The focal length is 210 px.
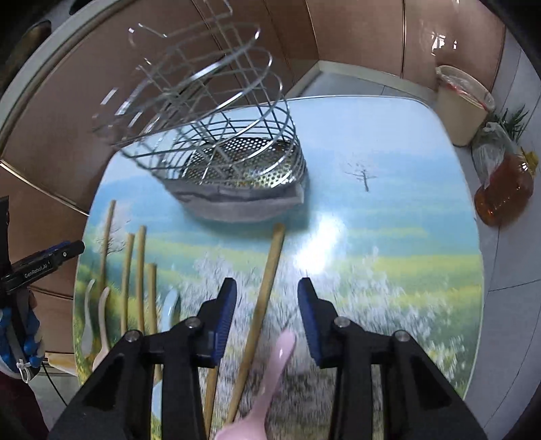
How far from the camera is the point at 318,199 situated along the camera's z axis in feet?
0.600

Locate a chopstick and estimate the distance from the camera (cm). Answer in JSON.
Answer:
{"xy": [267, 288], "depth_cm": 16.9}

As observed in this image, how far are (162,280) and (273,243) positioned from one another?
132mm

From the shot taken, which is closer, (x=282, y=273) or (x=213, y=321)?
(x=213, y=321)

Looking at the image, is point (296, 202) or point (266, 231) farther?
point (266, 231)

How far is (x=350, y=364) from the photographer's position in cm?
5.2

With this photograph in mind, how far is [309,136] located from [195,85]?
440 millimetres

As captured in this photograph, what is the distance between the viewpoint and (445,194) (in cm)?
14.5

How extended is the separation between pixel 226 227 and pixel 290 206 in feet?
0.241

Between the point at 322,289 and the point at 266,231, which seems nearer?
the point at 322,289

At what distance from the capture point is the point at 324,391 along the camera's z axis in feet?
0.412

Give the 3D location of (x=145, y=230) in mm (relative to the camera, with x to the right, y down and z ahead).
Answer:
(-159, 3, 237)

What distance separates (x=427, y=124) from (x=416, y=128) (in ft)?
0.077

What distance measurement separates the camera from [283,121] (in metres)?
0.226

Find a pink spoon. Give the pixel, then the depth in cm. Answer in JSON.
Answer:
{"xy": [277, 359], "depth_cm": 14.5}

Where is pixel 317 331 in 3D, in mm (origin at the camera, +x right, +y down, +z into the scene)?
(19, 41, 72)

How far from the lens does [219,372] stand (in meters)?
0.154

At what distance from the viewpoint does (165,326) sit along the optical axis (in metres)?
0.176

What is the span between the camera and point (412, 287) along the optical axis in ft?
0.438
